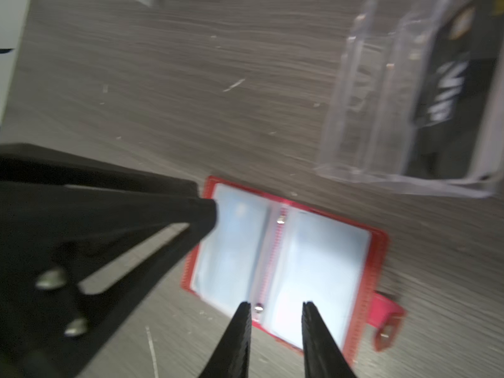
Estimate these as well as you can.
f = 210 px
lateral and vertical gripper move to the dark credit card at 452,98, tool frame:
Right: 8.2 centimetres, up: 7.9 centimetres.
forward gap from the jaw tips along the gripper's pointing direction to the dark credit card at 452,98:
4.3 centimetres.
